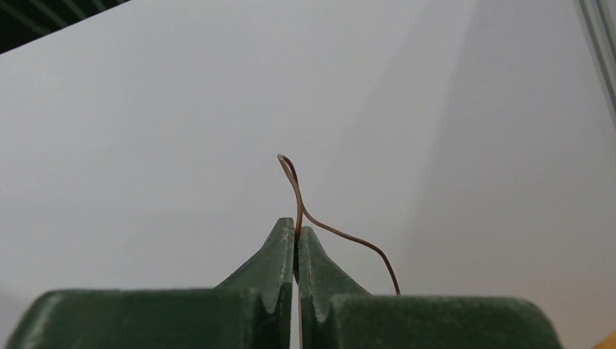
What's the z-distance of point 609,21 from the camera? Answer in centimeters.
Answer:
It's about 68.1 cm away.
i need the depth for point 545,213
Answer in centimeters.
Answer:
The camera is 70.0 cm from point 545,213.
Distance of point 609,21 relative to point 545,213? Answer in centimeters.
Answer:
~36.3 cm
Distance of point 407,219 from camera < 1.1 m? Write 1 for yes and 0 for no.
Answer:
1
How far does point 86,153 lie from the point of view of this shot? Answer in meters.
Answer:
0.502 m.
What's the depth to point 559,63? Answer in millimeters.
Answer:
Roughly 682 mm.
